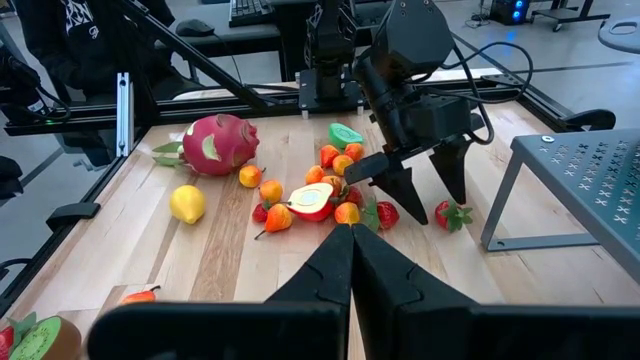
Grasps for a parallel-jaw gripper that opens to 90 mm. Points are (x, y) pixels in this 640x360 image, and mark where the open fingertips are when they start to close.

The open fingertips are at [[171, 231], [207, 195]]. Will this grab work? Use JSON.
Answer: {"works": true}

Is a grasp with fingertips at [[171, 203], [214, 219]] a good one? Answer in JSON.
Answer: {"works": true}

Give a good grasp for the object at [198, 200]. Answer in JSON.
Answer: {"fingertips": [[165, 222], [214, 203]]}

